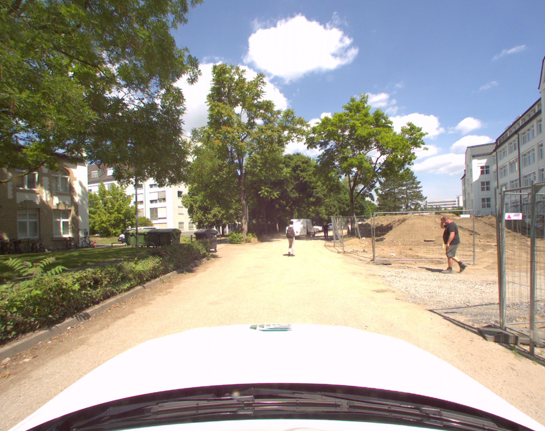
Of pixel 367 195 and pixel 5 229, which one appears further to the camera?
pixel 367 195

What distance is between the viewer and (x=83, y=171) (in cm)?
2236

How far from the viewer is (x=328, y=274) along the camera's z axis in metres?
8.09

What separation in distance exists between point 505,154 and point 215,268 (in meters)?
73.0

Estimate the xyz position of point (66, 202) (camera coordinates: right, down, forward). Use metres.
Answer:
(-17.11, -1.06, 21.13)

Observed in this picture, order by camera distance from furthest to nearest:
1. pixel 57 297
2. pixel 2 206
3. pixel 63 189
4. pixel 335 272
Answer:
pixel 63 189, pixel 2 206, pixel 335 272, pixel 57 297

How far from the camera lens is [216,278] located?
25.3 feet

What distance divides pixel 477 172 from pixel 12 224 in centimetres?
8467

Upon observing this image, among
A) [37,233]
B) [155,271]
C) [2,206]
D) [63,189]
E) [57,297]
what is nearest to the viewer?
[57,297]

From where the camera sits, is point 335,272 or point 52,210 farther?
point 52,210

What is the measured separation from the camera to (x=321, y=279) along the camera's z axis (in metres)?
7.23

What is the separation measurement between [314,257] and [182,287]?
287 inches

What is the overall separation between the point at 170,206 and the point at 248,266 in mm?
43644

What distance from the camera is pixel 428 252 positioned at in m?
12.6

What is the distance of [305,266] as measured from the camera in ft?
31.6

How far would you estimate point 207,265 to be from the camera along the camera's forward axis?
1009cm

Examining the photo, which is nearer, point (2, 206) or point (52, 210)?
point (2, 206)

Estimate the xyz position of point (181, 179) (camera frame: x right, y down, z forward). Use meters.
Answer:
(-3.65, -1.41, 10.32)

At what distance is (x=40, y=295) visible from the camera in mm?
3564

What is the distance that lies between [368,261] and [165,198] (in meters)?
46.8

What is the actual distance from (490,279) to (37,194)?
89.1 feet

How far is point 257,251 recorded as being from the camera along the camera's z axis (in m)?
15.5

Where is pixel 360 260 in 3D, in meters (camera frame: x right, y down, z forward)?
(3.76, 1.90, 11.03)
